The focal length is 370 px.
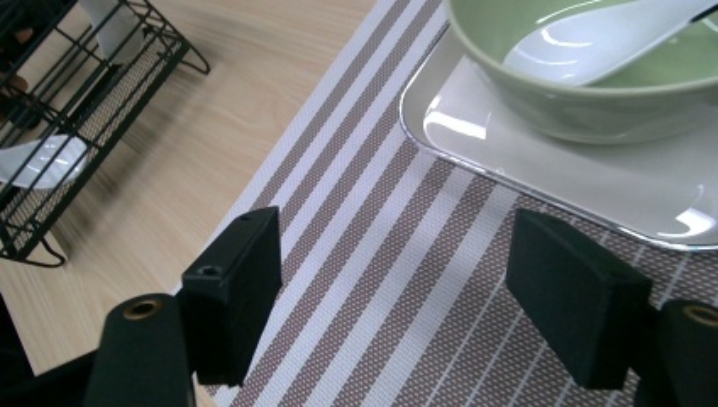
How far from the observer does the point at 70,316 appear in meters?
0.262

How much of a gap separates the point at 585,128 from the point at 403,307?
10.4 centimetres

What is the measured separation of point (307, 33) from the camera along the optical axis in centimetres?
27.8

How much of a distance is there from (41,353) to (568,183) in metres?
0.350

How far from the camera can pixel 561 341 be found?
7.7cm

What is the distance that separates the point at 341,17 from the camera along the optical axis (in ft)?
0.883

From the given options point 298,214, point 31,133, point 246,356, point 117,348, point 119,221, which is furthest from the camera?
point 31,133

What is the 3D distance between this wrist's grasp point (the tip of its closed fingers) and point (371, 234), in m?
0.080

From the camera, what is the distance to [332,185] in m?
0.214

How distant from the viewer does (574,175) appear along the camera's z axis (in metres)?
0.159

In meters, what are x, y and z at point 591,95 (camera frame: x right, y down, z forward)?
(0.067, -0.031, 0.105)

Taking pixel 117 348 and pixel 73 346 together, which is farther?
pixel 73 346

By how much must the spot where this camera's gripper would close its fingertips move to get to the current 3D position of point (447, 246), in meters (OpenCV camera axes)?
(0.033, 0.014, 0.061)

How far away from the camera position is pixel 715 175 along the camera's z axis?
139 millimetres

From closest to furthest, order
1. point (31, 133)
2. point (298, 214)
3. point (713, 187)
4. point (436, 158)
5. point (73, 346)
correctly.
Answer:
point (713, 187), point (436, 158), point (298, 214), point (73, 346), point (31, 133)

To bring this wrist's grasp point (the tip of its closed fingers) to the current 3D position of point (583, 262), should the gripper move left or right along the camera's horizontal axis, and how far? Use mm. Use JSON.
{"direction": "right", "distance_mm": 34}

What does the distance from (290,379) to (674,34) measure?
210 millimetres

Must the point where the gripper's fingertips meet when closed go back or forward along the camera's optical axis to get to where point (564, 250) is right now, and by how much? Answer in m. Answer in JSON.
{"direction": "back", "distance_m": 0.036}

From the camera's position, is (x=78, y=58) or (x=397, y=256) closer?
(x=397, y=256)

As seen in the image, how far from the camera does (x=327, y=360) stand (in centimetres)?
17.6

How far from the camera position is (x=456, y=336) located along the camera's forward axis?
0.516 feet

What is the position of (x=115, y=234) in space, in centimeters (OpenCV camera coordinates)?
(-18.4, 2.4, 27.8)

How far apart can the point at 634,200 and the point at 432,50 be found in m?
0.118

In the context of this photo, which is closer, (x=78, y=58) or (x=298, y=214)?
(x=298, y=214)

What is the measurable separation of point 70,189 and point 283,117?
0.540ft

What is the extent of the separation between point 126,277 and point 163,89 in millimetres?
174

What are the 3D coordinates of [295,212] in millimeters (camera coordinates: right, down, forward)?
(-37, 6, 217)
